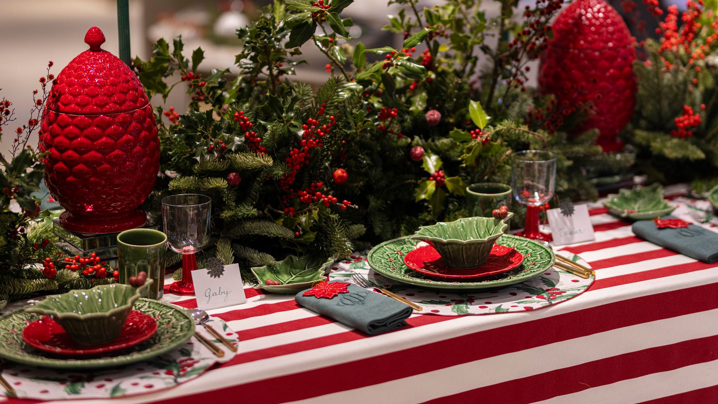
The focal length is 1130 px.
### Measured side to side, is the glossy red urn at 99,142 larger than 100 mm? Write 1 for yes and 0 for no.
1

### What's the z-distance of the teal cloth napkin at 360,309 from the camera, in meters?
1.715 m.

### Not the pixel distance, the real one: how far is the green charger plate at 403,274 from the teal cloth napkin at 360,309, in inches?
5.2 in.

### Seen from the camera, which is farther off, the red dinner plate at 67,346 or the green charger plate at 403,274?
The green charger plate.

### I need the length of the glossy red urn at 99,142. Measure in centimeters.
32.1 cm.

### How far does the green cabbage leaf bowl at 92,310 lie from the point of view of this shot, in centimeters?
159.7 cm.

